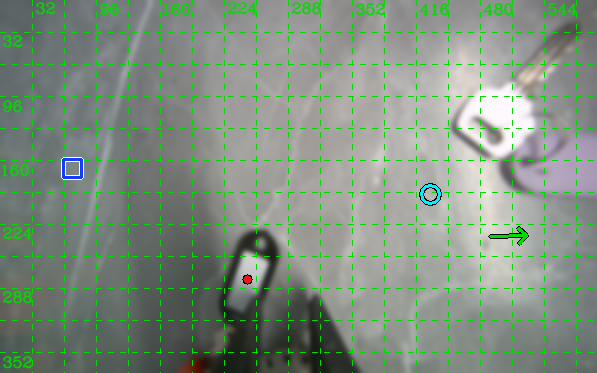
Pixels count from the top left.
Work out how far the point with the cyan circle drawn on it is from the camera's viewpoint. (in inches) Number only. 3.6
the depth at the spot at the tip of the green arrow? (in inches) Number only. 3.3
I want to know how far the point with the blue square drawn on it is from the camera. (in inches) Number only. 5.3
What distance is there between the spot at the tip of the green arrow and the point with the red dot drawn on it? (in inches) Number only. 4.9
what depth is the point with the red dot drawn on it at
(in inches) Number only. 4.3
